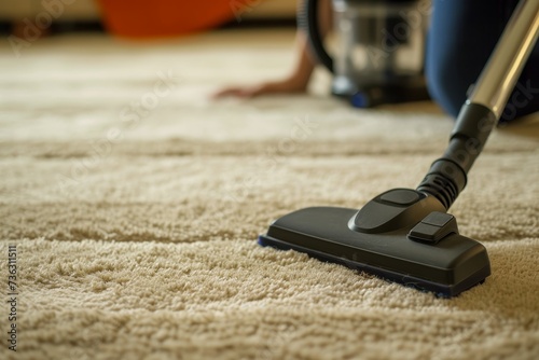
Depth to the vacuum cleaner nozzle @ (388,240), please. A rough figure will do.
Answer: 46 inches or so.
